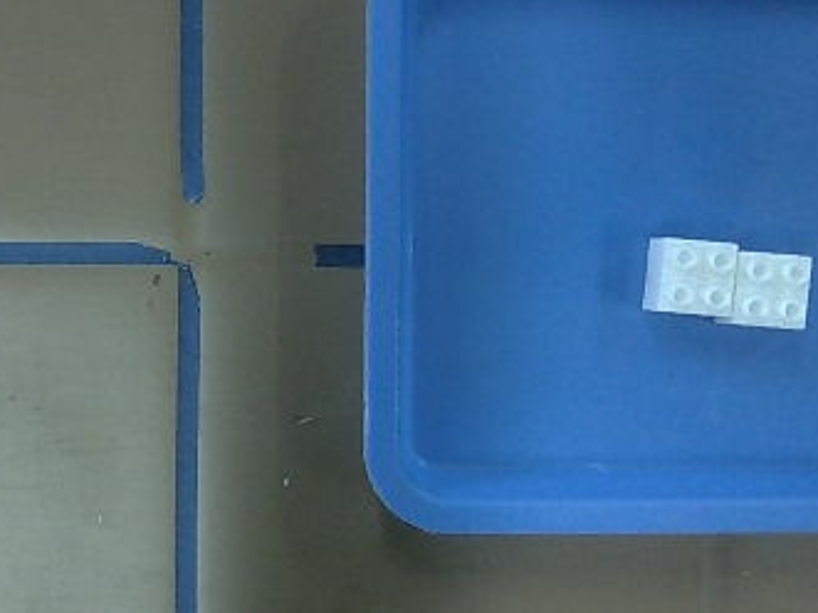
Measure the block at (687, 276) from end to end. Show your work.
Real size ≈ 3.7 cm
Opposite edges: (648, 272), (734, 281)
Size in the image = √((734 - 648)² + (281 - 272)²) = 86 px
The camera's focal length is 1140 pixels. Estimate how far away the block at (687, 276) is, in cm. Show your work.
Depth = focal length × real size / size in the image = 1140 × 3.7 / 86 = 49.0 cm
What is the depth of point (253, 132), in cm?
50.8
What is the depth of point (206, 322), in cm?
51.3
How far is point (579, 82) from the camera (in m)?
0.508
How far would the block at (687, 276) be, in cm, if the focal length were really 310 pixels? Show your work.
Depth = focal length × real size / size in the image = 310 × 3.7 / 86 = 13.3 cm
